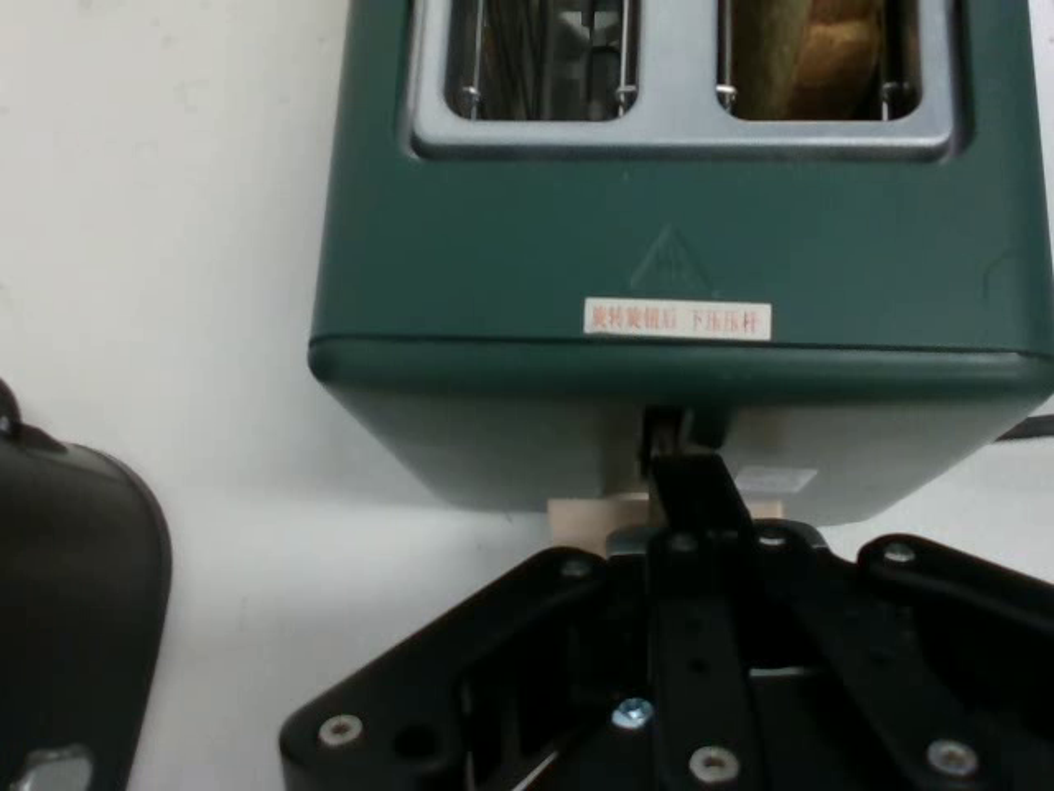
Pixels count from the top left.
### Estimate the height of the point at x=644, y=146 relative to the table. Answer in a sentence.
Its height is 16.2 cm.

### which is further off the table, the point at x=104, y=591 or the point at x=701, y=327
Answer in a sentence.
It's the point at x=701, y=327.

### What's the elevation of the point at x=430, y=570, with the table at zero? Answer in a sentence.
It's 0.0 cm up.

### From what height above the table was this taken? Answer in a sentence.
The camera is at 31.4 cm.

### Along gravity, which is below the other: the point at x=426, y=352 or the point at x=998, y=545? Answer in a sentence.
The point at x=998, y=545 is lower.

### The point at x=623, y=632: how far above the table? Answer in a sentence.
Its height is 16.7 cm.

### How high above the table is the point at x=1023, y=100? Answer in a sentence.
Its height is 15.8 cm.

